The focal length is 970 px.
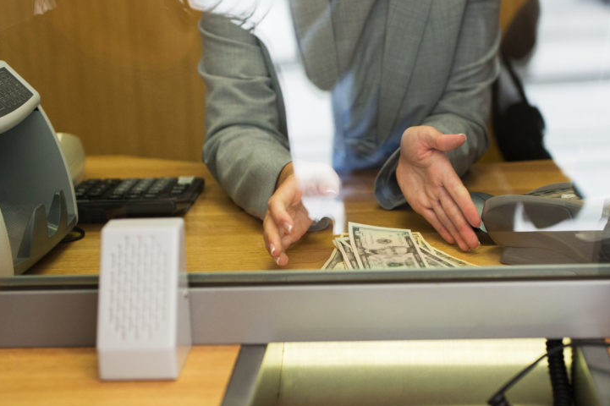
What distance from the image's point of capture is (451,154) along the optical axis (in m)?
1.14

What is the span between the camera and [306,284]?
103 centimetres

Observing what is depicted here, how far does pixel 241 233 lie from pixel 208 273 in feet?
0.27

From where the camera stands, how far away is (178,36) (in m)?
1.07

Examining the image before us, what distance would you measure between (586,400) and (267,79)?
496 mm

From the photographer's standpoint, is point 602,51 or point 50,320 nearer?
point 50,320

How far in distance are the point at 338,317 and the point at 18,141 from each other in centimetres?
41

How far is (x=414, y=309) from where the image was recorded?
1027 millimetres

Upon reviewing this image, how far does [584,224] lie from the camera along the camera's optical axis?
3.66ft

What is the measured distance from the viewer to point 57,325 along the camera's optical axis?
1.05 meters

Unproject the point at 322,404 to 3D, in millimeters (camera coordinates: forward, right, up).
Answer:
(1046, 20, -220)

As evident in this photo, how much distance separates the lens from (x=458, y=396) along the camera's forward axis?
105 centimetres

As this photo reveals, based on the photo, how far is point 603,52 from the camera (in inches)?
50.8

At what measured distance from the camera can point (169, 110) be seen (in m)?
1.10

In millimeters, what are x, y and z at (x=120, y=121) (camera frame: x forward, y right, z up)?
(1094, -205, 91)

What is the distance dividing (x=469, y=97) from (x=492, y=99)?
48 mm

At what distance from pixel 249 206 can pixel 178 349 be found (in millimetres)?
215

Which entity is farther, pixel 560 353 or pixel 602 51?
pixel 602 51

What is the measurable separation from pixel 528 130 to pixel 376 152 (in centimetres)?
24

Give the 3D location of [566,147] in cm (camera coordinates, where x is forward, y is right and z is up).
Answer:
(125, 34, 7)
